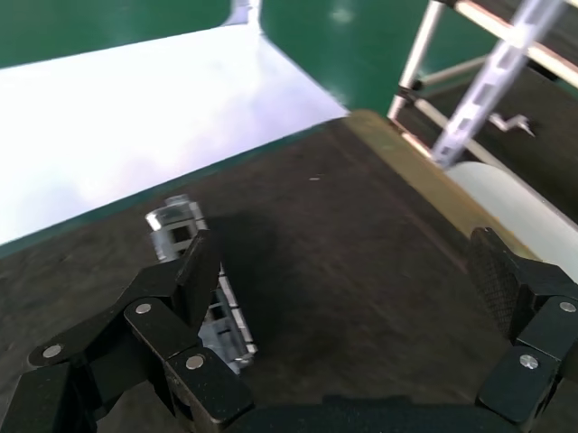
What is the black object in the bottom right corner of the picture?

A gripper finger

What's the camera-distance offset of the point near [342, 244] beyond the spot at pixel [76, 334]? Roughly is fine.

23 centimetres

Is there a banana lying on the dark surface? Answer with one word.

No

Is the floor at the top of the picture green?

Yes, the floor at the top is green.

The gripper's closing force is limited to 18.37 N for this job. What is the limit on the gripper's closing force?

The closing force is limited to 18.37 N.

